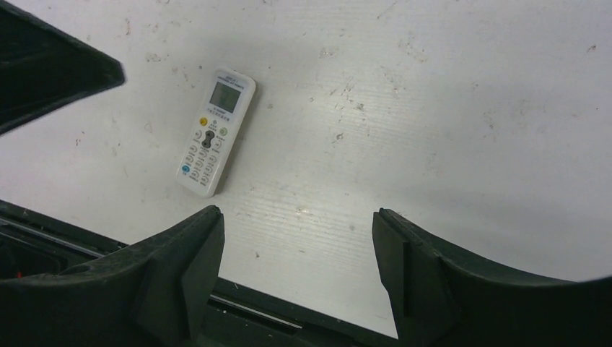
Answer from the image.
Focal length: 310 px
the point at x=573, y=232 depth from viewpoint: 25.1 cm
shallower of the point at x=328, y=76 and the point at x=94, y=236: the point at x=328, y=76
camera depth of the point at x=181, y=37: 34.6 cm
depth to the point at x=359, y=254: 30.1 cm
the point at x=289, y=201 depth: 32.0 cm
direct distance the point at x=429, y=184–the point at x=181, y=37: 30.4 cm
